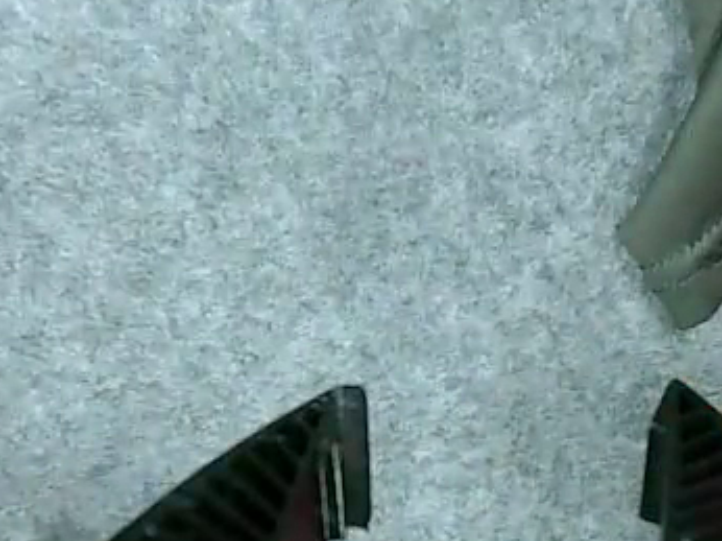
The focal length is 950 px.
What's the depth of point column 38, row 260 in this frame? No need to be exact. From where the picture was taken, point column 38, row 260 is about 222 millimeters away.
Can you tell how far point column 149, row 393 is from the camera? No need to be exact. The distance from the camera to point column 149, row 393 is 230 millimeters.
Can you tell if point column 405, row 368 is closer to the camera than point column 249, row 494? No
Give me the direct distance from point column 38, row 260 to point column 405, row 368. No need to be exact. Taking depth into account, point column 38, row 260 and point column 405, row 368 are 88 millimeters apart.
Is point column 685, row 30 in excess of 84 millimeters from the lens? Yes
